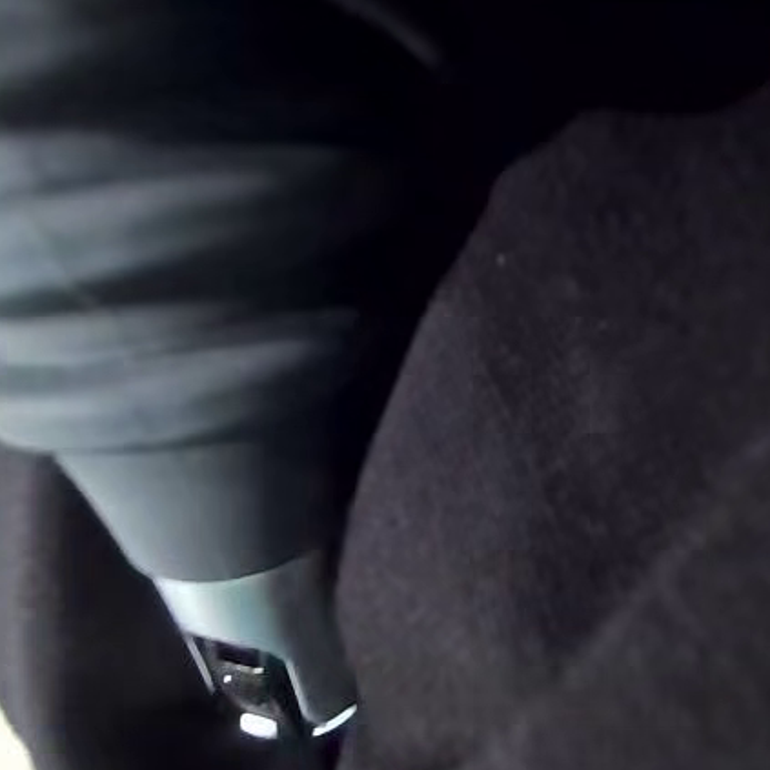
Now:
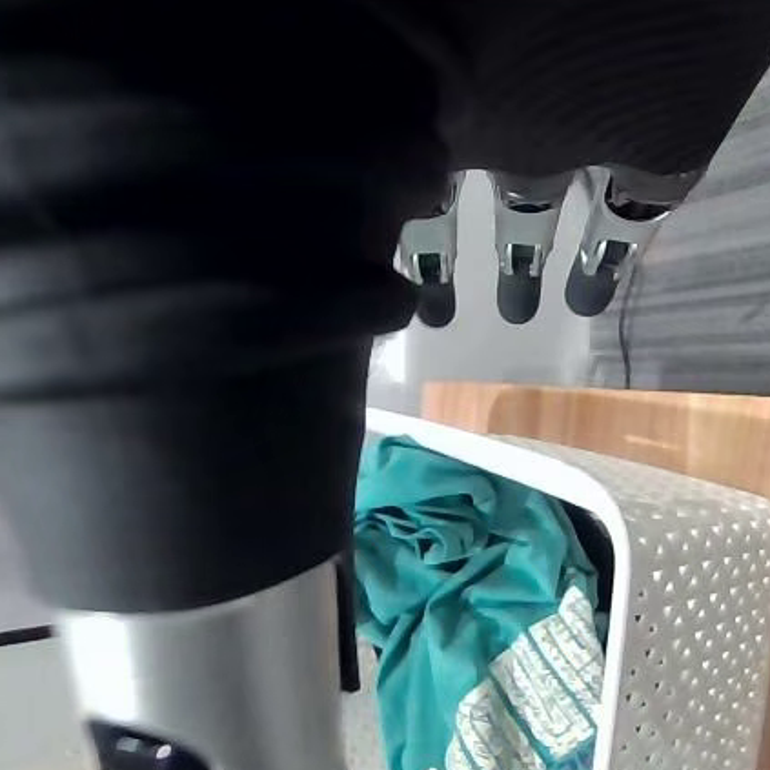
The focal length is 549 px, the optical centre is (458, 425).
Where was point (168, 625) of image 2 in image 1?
moved
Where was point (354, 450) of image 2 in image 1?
on the gripper
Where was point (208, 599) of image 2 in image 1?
on the gripper
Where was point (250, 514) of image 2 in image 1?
on the gripper
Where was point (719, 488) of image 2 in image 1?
out of view
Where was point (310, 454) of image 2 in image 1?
on the gripper
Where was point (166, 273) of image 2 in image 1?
on the gripper
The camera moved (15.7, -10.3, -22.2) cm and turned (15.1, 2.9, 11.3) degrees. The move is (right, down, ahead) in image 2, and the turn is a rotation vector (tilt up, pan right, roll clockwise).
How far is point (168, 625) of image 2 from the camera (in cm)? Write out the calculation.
Same point in image 1: it moved, so can't triangulate
Depth ≈ 6.1 cm
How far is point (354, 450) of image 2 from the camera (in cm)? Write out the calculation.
Same point in image 1: it moves with the camera, so can't triangulate
Depth ≈ 7.2 cm
